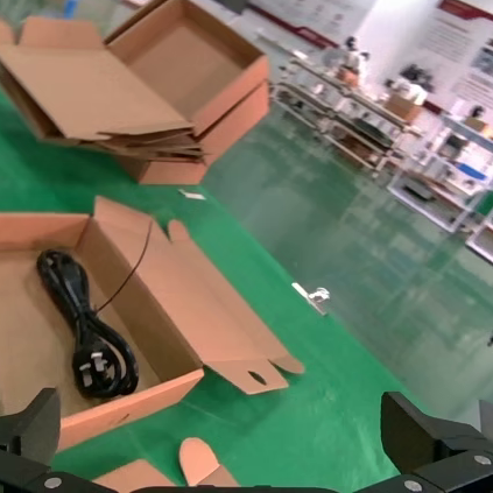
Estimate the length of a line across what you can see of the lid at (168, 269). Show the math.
Physical size ~ 33.6 cm
Edge pixels: (104, 198), (274, 388)
Size in pixels = sqrt((274 - 104)**2 + (388 - 198)**2) = 255 px
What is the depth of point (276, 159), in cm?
489.1
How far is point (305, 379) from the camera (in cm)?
61.5
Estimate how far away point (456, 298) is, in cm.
374.3
